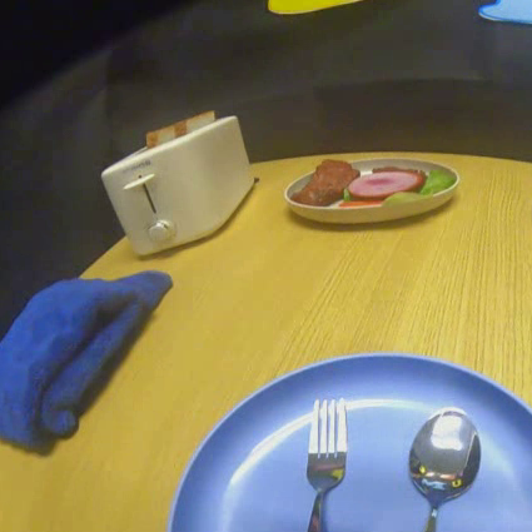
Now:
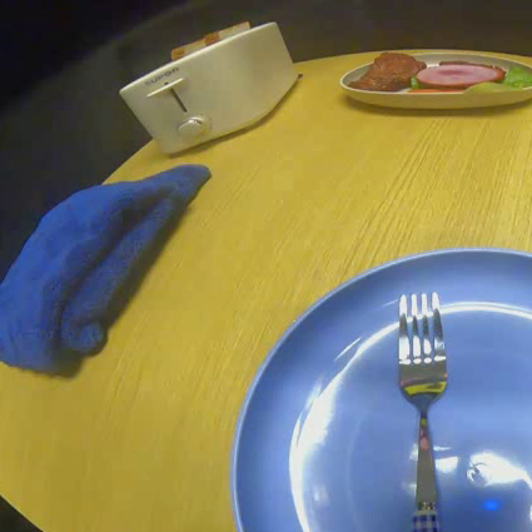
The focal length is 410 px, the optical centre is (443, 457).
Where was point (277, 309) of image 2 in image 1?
[216, 409]
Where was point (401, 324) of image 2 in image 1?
[314, 420]
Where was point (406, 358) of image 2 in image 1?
[314, 449]
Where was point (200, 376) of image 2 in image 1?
[153, 462]
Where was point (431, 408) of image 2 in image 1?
[330, 493]
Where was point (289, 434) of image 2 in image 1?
[219, 510]
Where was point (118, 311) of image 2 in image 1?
[89, 400]
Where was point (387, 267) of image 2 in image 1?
[296, 373]
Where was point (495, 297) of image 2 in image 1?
[386, 395]
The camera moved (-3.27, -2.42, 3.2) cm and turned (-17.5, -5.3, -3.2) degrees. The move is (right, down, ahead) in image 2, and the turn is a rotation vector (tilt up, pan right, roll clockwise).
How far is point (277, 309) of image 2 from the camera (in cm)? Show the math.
Match in image 1: (216, 409)
Lens distortion: too large to triangulate
Depth by eye ≈ 20.3 cm
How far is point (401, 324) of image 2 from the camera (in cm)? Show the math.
Match in image 1: (314, 420)
Lens distortion: too large to triangulate
Depth by eye ≈ 18.1 cm
